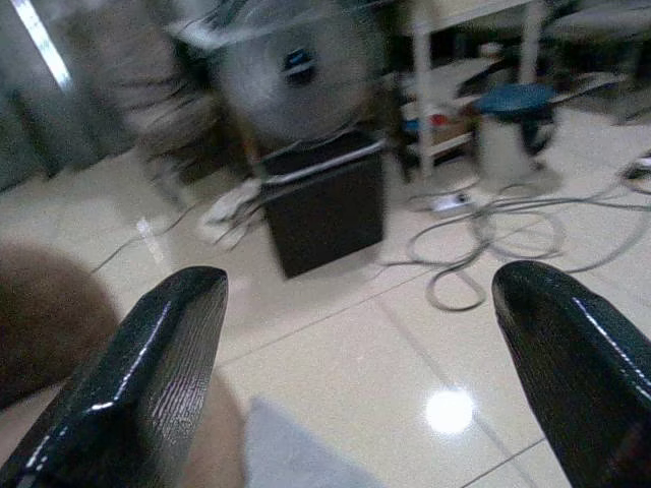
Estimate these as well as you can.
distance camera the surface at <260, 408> roughly 22.7in
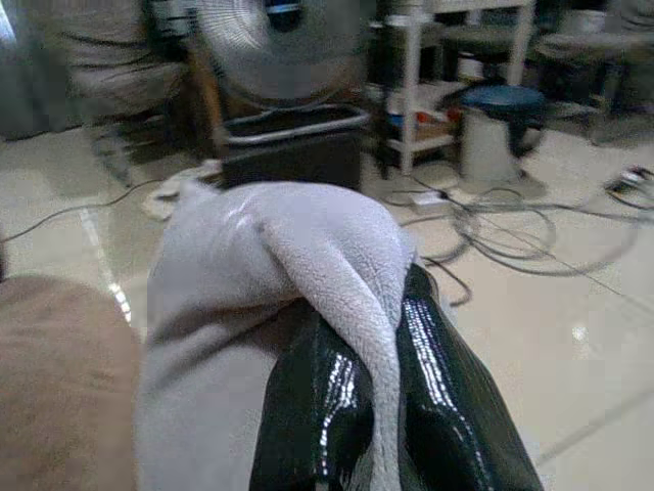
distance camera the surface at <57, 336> roughly 16.4in
